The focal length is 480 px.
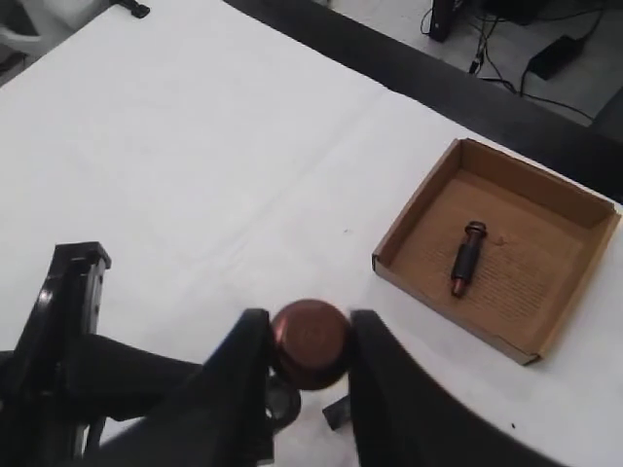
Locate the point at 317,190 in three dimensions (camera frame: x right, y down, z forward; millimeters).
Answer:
(7, -23, 501)

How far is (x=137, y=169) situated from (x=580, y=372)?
0.476 metres

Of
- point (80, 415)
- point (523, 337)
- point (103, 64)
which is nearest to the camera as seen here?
point (80, 415)

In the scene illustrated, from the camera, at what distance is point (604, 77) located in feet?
4.675

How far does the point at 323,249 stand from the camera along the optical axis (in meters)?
0.468

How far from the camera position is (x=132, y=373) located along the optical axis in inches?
7.04

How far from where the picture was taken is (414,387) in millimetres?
81

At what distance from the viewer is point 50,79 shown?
2.044ft

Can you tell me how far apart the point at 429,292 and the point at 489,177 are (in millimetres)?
137

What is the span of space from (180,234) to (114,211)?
8.3cm

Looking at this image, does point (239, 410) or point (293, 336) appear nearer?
point (239, 410)

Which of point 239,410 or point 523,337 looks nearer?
point 239,410

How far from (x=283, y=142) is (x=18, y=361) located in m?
0.391

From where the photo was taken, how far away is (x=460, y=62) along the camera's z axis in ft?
5.031

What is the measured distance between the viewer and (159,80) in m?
0.602

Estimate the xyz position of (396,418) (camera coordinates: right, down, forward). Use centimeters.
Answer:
(1.3, 3.1, 7.2)

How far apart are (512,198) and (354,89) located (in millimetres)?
217

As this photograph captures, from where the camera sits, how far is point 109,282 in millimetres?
476

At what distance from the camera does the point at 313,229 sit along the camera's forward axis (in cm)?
48.0

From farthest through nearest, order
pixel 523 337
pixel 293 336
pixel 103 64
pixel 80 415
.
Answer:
pixel 103 64 > pixel 523 337 > pixel 80 415 > pixel 293 336

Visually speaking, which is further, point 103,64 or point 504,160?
point 103,64

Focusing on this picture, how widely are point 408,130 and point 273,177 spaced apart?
0.157 metres

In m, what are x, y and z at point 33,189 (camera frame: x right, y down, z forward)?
(-0.313, -0.026, 0.540)
